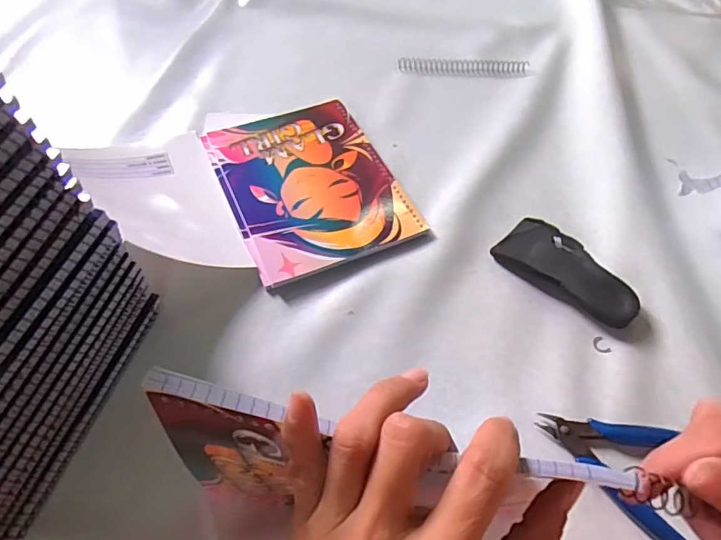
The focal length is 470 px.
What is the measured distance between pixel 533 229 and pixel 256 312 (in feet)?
0.837

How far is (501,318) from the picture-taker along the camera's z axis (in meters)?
0.381

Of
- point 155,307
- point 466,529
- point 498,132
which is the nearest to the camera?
point 466,529

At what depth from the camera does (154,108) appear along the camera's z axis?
504 mm

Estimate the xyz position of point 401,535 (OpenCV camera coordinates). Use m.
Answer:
(0.014, 0.092, 0.162)

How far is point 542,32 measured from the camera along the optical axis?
611mm

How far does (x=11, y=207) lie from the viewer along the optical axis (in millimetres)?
218

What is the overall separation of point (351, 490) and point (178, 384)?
8.1 cm

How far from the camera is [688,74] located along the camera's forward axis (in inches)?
22.86

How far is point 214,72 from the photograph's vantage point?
551mm

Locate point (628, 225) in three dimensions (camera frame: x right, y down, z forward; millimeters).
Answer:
(245, -40, 431)

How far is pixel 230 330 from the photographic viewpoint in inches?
14.54

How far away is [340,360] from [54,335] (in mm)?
183

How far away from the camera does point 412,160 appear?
480mm

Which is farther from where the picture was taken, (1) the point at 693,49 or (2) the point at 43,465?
(1) the point at 693,49

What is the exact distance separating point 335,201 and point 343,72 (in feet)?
0.701

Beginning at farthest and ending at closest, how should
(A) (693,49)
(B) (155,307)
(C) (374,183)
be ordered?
(A) (693,49)
(C) (374,183)
(B) (155,307)

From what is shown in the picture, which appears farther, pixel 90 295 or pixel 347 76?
pixel 347 76

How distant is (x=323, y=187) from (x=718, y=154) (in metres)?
0.427

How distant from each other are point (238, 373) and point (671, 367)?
1.074 ft

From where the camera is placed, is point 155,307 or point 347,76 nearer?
point 155,307

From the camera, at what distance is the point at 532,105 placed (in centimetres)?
53.0

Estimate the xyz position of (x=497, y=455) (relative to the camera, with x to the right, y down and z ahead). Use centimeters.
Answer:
(4.9, 6.6, 16.8)
